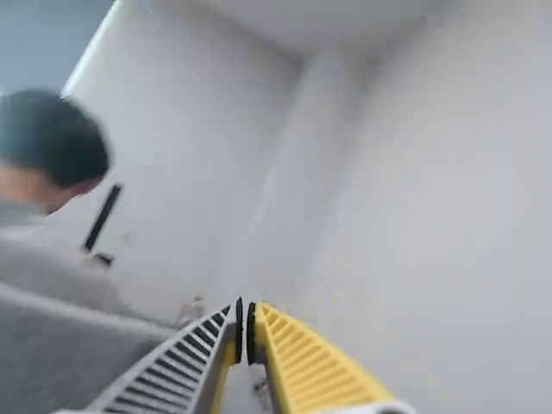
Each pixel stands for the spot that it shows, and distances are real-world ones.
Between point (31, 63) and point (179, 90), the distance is 1.02 m.
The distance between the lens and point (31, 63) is 2.39 m.
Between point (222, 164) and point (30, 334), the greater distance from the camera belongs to point (222, 164).
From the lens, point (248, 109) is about 2.16 m away.
